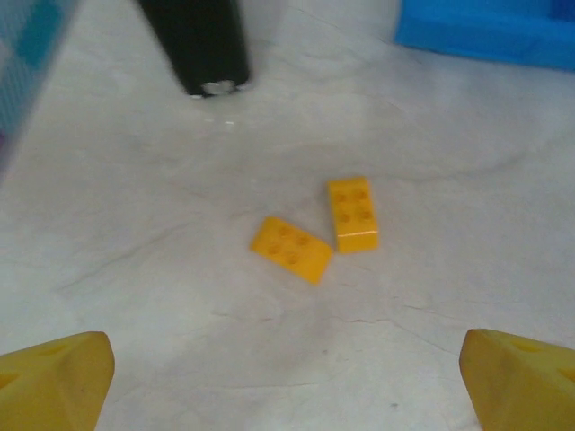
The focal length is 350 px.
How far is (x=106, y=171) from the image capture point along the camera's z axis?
32.5 cm

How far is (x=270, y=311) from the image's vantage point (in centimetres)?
27.9

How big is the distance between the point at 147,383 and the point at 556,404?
0.906ft

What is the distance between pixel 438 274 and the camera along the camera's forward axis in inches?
10.87

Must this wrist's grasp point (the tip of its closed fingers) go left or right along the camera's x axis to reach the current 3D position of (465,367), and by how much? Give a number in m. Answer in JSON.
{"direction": "right", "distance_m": 0.048}

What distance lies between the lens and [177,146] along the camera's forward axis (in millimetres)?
326

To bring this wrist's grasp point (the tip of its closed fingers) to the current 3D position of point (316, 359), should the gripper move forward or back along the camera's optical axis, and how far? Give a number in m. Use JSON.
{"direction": "forward", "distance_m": 0.174}

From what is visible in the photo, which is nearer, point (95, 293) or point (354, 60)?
point (95, 293)

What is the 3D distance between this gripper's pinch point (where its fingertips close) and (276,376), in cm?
19.3

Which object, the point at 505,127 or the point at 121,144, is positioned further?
the point at 121,144

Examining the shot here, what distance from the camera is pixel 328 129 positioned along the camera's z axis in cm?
31.9

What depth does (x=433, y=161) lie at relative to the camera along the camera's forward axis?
0.302m

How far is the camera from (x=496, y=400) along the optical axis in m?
0.080

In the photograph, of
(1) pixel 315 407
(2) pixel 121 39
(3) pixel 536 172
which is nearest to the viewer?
(1) pixel 315 407

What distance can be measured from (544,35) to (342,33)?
0.167 m

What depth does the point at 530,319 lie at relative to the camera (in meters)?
0.262

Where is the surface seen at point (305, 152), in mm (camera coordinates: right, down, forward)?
(20, -57, 314)

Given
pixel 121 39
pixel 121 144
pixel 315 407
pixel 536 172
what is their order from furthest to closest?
pixel 121 39 > pixel 121 144 > pixel 536 172 > pixel 315 407

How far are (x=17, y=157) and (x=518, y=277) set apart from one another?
45.6 centimetres

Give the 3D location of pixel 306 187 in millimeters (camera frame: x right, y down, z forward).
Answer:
(21, -25, 305)

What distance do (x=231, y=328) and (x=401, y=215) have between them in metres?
0.165

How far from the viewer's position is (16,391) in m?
0.062

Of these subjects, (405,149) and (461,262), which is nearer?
(461,262)

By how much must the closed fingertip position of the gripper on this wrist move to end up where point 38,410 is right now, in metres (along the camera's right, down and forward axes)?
(-0.048, 0.002, -0.026)

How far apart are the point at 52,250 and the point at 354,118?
0.293m

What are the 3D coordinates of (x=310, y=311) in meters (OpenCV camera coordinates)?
(0.022, 0.074, 0.276)

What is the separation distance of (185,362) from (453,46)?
34.0 centimetres
